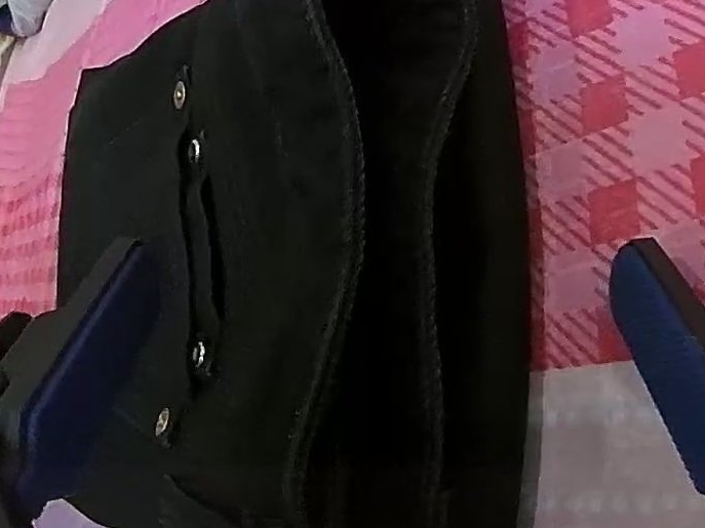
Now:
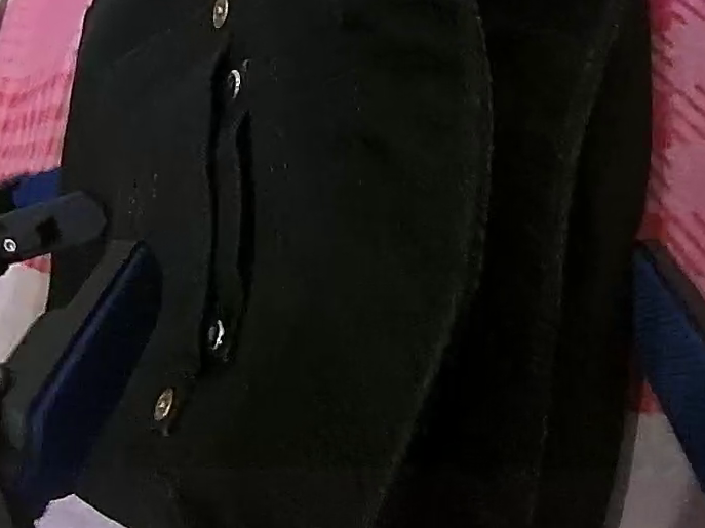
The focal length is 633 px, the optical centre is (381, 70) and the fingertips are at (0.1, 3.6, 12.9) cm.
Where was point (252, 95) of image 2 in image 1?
[210, 159]
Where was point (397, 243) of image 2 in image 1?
[313, 237]
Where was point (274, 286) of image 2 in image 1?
[243, 305]
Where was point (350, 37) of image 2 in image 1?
[270, 100]
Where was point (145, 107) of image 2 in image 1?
[126, 179]
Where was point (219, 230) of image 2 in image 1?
[194, 273]
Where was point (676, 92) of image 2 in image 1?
[537, 108]
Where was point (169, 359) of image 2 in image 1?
[164, 383]
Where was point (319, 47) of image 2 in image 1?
[252, 111]
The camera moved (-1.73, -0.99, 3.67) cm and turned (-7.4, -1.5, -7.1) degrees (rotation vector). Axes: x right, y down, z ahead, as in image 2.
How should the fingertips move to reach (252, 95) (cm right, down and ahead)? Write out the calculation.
Same point in image 1: (210, 159)
Lens distortion: small
With the camera's turn undone = (210, 159) rotated by (7.4, 1.5, 7.1) degrees = (224, 56)
Parallax in y = 56 - 95 = -39 px
Pixels from centre = 56 - 70 = -14 px
Depth = (focal length · move down - pixels from centre · move ahead) / parallax = (633 · (-0.99) - (-14) · 3.67) / (-39) = (-626.67 - (-51.38)) / (-39) = -575.29 / (-39) = 14.8 cm
Right of the camera = (x - centre x) · depth / focal length = (252 - 381) · 14.8 / 633 = -3.0 cm
Down from the camera = (y - centre y) · depth / focal length = (95 - 70) · 14.8 / 633 = 0.6 cm
Offset = (right, down, depth) - fingertips = (-3.0, 0.6, 14.8) - (0.1, 3.6, 12.9) = (-3.1, -3.0, 1.9) cm
Between the fingers? no
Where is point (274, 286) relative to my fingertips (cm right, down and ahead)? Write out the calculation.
Same point in image 1: (243, 305)
Lens distortion: noticeable, but triangulation still works here
With the camera's turn undone = (243, 305) rotated by (7.4, 1.5, 7.1) degrees = (243, 198)
Parallax in y = 198 - 286 = -88 px
Pixels from centre = 198 - 70 = 128 px
Depth = (focal length · move down - pixels from centre · move ahead) / parallax = (633 · (-0.99) - 128 · 3.67) / (-88) = (-626.67 - 469.76) / (-88) = -1096.43 / (-88) = 12.5 cm
Right of the camera ≈ -2.2 cm
Down from the camera ≈ 4.5 cm
Offset = (right, down, depth) - fingertips = (-2.2, 4.5, 12.5) - (0.1, 3.6, 12.9) = (-2.3, 0.9, -0.4) cm
Between the fingers? maybe
